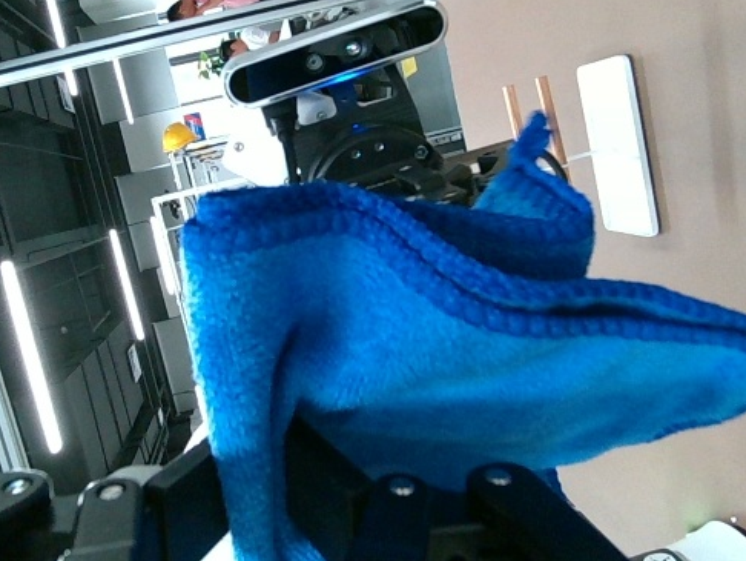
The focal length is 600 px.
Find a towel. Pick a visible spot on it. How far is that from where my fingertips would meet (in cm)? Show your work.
Where the fingertips would meet: pixel (268, 435), depth ≈ 16.4 cm
Towel: pixel (442, 338), depth ≈ 12.4 cm
Forward = object depth − fingertip depth = 12.4 − 16.4 = -4.0 cm
Right of the fingertips ≈ 3.9 cm
Down from the fingertips ≈ -3.5 cm
Distance = √(forward² + right² + down²) = √((-4.0)² + 3.9² + (-3.5)²) = 6.6 cm
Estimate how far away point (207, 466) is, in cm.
12.3
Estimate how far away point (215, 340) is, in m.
0.111
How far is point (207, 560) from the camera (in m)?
0.099
